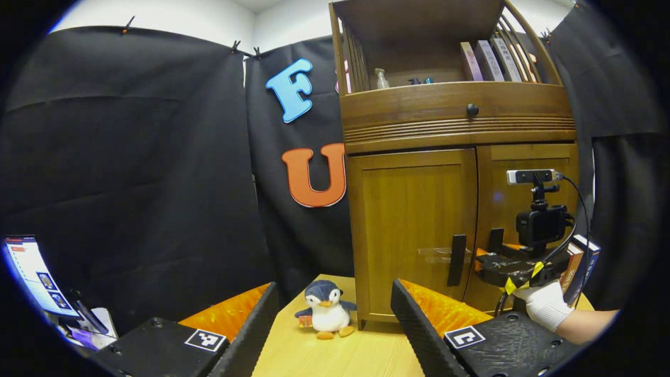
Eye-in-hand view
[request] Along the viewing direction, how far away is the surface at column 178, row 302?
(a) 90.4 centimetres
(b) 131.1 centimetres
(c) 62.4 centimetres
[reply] (c) 62.4 centimetres
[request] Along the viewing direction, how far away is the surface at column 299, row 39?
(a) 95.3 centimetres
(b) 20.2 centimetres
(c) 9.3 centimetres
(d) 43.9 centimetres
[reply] (a) 95.3 centimetres
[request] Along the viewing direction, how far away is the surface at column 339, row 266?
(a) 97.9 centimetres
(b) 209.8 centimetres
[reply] (a) 97.9 centimetres
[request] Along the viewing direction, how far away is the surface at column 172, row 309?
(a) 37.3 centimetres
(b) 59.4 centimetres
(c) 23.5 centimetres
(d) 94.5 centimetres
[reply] (b) 59.4 centimetres
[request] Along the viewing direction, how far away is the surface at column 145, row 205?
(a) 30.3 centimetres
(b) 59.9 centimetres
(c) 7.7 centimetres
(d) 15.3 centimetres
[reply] (b) 59.9 centimetres
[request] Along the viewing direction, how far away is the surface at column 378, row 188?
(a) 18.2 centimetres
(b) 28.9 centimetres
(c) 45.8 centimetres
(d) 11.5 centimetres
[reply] (c) 45.8 centimetres
